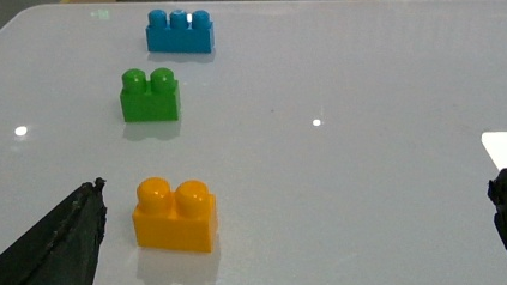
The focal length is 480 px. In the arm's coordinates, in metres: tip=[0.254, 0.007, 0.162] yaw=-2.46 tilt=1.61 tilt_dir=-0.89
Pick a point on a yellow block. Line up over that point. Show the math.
Yellow block: at (175, 213)
Spot straight below the gripper: below the picture
Error right in the picture ≈ -0.054 m
Error up in the picture ≈ 0.203 m
Picture right, in the arm's axes = (cos(yaw), sin(yaw)) = (cos(-2.46), sin(-2.46)) = (-0.777, -0.630)
Picture up, in the arm's axes = (-sin(yaw), cos(yaw)) = (0.630, -0.777)
Move = error right × picture right + error up × picture up = -0.054 × (-0.777, -0.630) + 0.203 × (0.630, -0.777) = (0.170, -0.124) m
Target = tip + move = (0.254, 0.007) + (0.170, -0.124) = (0.424, -0.117) m
Length of the move = √(0.170² + (-0.124)²) = 0.210 m
Lined up before the move (within 0.02 m)? 0.210 ≥ 0.02, so no
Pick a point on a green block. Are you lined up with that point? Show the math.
Green block: at (150, 96)
Spot straight below the gripper: below the picture
Error right in the picture ≈ -0.103 m
Error up in the picture ≈ 0.384 m
Picture right, in the arm's axes = (cos(yaw), sin(yaw)) = (cos(-2.46), sin(-2.46)) = (-0.777, -0.630)
Picture up, in the arm's axes = (-sin(yaw), cos(yaw)) = (0.630, -0.777)
Move = error right × picture right + error up × picture up = -0.103 × (-0.777, -0.630) + 0.384 × (0.630, -0.777) = (0.322, -0.233) m
Target = tip + move = (0.254, 0.007) + (0.322, -0.233) = (0.576, -0.226) m
Length of the move = √(0.322² + (-0.233)²) = 0.397 m
Lined up (within 0.02 m)? 0.397 ≥ 0.02, so no
